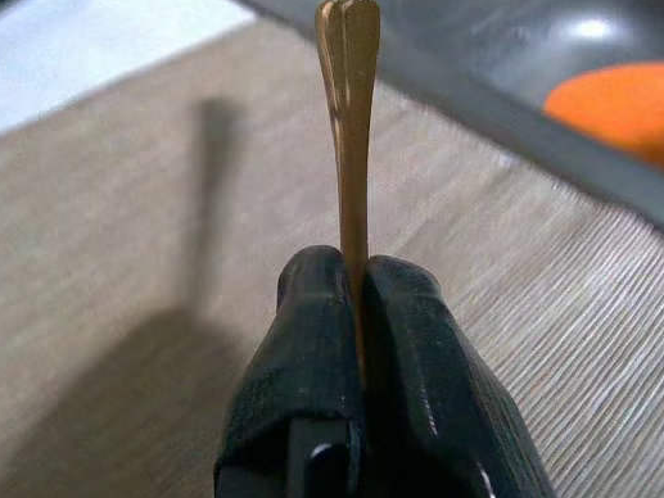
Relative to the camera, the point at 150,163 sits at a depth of 180 millimeters.
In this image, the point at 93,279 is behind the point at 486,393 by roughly 88 millimeters.
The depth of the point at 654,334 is 144 millimeters.
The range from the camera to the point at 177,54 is 220 millimeters.
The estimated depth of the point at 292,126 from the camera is 194 millimeters.
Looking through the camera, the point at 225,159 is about 182 millimeters away.
